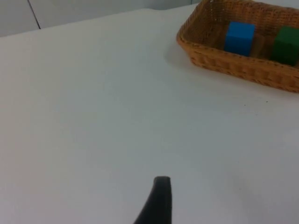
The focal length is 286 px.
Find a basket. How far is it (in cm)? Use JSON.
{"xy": [233, 65], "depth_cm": 53.0}
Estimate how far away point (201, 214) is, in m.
0.395
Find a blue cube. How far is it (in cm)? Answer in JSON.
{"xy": [239, 38], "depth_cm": 54.0}
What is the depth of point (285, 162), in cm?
43.9
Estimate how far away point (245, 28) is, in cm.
55.5
